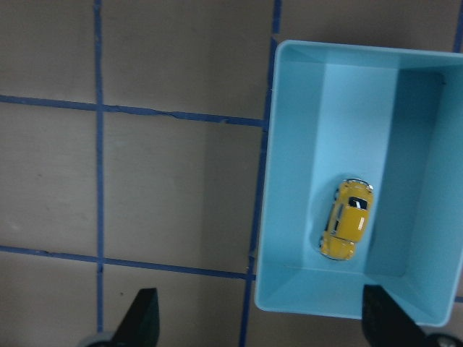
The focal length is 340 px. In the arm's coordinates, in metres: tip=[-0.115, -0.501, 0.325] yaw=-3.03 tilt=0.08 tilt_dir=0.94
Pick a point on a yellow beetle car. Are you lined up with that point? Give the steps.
Yellow beetle car: pixel (348, 220)
Going straight down, the gripper lands at: (254, 174)
Offset right in the image ≈ 0.124 m
Offset up in the image ≈ -0.058 m
Image right, in the arm's axes = (cos(yaw), sin(yaw)) = (cos(-3.03), sin(-3.03)) = (-0.994, -0.111)
Image up, in the arm's axes = (-sin(yaw), cos(yaw)) = (0.111, -0.994)
Move = offset right · image right + offset up · image up = 0.124 · (-0.994, -0.111) + (-0.058) · (0.111, -0.994) = (-0.130, 0.044) m
New position = tip + move = (-0.115, -0.501) + (-0.130, 0.044) = (-0.245, -0.457) m
Length of the move = √((-0.130)² + 0.044²) = 0.137 m
Lined up (within 0.02 m)? 0.137 ≥ 0.02, so no
